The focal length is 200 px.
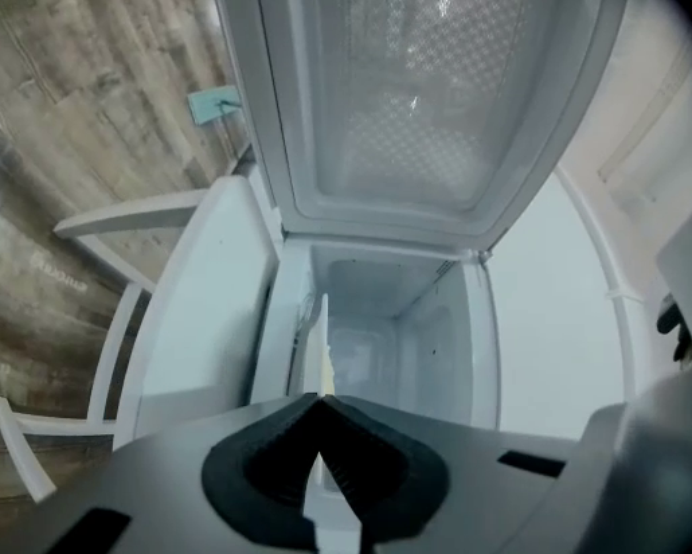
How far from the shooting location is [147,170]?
1.149ft

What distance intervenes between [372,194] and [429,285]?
0.553 feet

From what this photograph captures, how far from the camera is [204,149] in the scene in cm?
57.5

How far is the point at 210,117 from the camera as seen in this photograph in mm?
557

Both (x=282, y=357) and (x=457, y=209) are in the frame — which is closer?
(x=282, y=357)

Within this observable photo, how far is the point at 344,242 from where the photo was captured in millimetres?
224

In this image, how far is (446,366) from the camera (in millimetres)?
231

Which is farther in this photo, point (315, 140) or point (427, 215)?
point (427, 215)

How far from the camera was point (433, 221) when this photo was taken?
0.200m

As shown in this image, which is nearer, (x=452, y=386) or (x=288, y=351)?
(x=288, y=351)

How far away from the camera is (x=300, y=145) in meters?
0.146

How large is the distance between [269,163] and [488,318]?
263 mm

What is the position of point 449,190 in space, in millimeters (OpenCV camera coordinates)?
(97, -81, 178)

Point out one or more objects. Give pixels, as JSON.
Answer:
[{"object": "plate", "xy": [316, 338]}]

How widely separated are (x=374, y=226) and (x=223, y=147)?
871 millimetres

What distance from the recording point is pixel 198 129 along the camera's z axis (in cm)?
51.6

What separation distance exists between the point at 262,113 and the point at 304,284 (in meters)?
0.159

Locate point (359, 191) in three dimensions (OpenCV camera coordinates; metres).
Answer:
(0.014, -0.081, 0.189)
